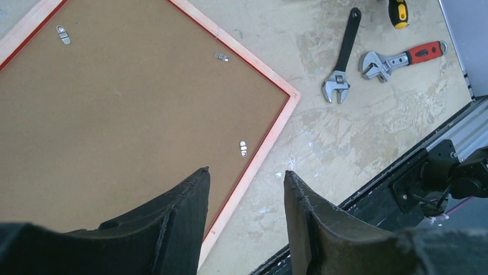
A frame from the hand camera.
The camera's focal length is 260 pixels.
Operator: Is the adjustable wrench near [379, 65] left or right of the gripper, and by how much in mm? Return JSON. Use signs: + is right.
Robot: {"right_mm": 230}
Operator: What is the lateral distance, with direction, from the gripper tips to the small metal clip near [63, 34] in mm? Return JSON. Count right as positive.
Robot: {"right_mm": -234}
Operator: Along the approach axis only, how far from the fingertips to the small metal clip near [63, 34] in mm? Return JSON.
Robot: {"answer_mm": 219}
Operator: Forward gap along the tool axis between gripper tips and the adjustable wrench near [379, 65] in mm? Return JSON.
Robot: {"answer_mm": 333}
